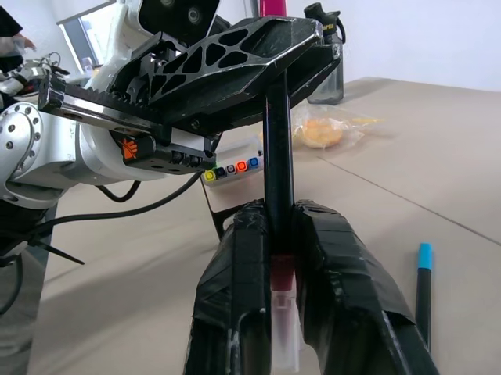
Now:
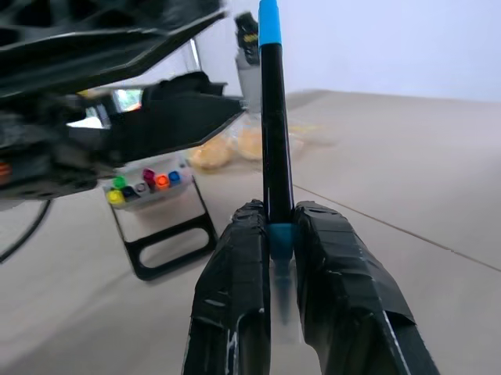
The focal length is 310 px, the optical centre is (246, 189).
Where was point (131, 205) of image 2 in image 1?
[220, 183]
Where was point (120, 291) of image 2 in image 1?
[205, 250]
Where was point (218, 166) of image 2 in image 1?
hidden
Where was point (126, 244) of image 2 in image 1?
[213, 213]
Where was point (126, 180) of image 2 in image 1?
[216, 163]
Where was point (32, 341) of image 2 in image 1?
[143, 279]
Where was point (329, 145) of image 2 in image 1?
[389, 138]
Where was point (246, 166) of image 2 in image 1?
[310, 154]
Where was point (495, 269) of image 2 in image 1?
out of view
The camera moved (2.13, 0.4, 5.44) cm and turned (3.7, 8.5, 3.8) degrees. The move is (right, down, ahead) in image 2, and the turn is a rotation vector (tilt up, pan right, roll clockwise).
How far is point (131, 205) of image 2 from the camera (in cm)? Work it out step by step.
Same point in image 1: (220, 183)
Lens distortion: small
With the camera's turn undone = (220, 183) rotated by (-3.7, -8.5, -3.8) degrees = (173, 206)
Shift in x = 173 - 131 = 42 px
Pixels from centre = 173 - 246 = -73 px
Depth = (focal length * move right - pixels from centre * move ahead) / shift = (310 * 2.13 - (-73) * 5.44) / 42 = (660.3 - (-397.12)) / 42 = 1057.42 / 42 = 25.2 cm
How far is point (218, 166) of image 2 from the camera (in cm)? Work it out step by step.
Same point in image 1: hidden, so can't triangulate
Depth by eye ~ 43.4 cm
